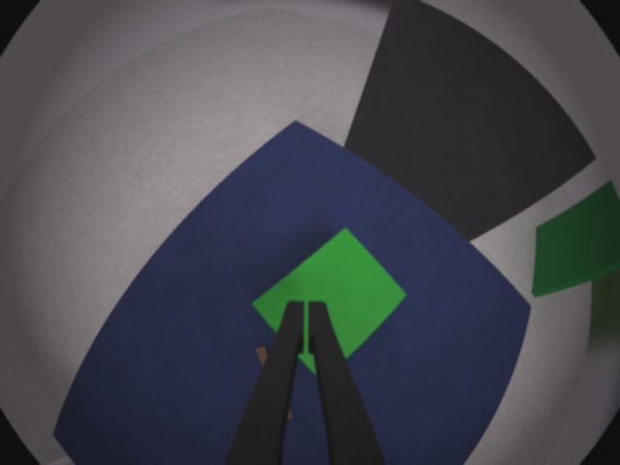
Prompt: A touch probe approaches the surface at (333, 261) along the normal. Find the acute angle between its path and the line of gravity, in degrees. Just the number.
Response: 0

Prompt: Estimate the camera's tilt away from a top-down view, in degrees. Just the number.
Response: 23

